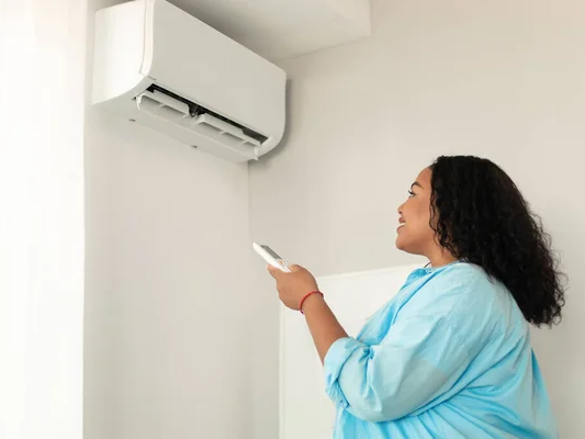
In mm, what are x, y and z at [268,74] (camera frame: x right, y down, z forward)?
(-65, -394, 2017)

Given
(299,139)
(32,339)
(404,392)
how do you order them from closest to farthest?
(404,392) < (32,339) < (299,139)

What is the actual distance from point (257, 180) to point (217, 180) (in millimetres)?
146

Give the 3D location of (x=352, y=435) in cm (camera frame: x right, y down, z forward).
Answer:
(10, 35, 121)

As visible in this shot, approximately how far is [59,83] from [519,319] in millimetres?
996

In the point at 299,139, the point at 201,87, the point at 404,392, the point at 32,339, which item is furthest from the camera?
the point at 299,139

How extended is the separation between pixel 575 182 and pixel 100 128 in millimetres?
1087

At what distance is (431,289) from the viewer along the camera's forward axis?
1.17 meters

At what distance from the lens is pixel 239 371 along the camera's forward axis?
201 centimetres

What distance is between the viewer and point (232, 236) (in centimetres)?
208

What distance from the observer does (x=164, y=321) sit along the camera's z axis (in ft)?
5.91

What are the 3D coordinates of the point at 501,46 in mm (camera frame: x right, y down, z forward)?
(510, -423, 1828)

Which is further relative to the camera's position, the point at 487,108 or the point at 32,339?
the point at 487,108

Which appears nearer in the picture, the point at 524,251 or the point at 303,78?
the point at 524,251

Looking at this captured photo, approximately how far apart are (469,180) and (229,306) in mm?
906

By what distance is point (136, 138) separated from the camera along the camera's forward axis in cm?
183

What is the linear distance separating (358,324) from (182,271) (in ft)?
1.52

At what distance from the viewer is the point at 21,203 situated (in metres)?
1.37

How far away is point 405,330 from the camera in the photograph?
1.13 meters

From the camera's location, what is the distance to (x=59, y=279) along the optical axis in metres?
1.43

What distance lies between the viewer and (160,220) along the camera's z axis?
1849mm

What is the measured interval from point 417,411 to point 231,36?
1279mm
